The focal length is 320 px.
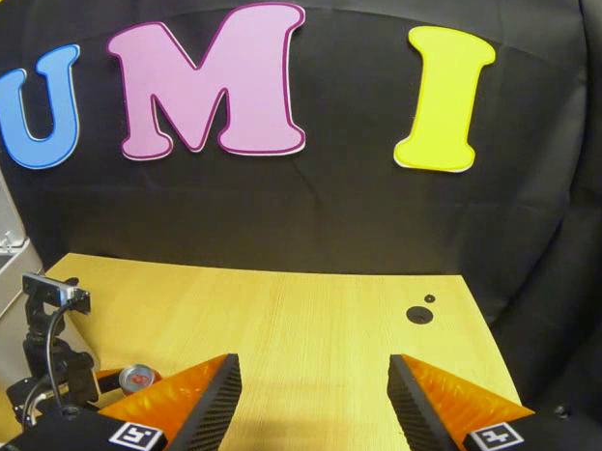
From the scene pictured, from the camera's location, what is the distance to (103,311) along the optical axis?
0.55 meters

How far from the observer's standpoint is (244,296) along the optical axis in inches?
24.94

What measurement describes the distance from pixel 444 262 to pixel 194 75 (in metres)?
0.68

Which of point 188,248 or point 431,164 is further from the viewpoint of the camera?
point 188,248

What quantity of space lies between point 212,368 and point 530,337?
32.73 inches

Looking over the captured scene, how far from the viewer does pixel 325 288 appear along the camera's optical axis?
0.66m

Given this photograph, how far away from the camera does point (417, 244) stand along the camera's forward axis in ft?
2.09

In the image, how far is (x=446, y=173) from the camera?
1.752ft

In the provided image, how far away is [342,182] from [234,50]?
1.095 ft

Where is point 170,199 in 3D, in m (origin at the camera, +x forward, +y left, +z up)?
(0.603, 0.272, 0.064)

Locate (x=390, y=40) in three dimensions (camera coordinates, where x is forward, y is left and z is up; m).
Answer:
(0.409, -0.145, 0.351)

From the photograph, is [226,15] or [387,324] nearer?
[226,15]

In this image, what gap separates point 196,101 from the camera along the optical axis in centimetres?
48.4

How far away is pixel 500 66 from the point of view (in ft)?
1.32

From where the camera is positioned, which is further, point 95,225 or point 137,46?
point 95,225

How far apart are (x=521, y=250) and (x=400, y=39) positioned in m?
0.60

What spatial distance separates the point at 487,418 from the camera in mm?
72

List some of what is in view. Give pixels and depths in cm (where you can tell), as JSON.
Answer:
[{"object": "wooden table", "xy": [310, 317], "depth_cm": 58.1}, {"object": "can", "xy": [138, 377]}]
